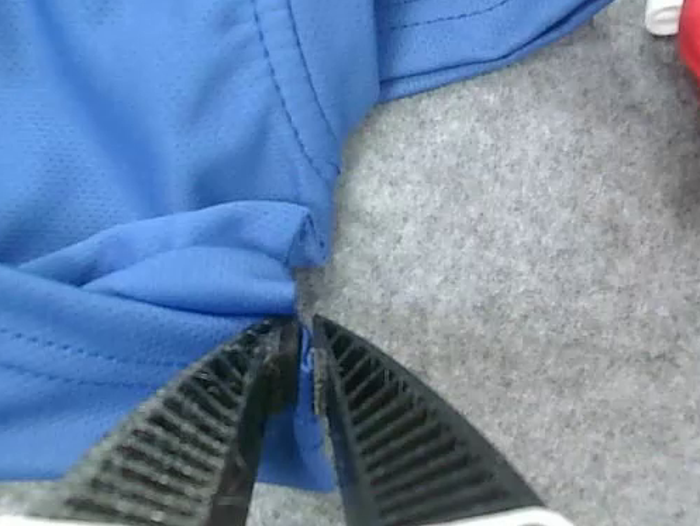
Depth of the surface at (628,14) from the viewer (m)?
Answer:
About 0.150 metres
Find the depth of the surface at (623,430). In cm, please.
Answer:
About 14.4 centimetres
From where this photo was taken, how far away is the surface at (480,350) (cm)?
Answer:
About 14.1 centimetres
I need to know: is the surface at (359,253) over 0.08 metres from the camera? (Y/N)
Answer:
Y
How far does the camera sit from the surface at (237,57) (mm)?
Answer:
About 116 millimetres
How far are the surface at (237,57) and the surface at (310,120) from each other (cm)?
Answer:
About 1.7 centimetres
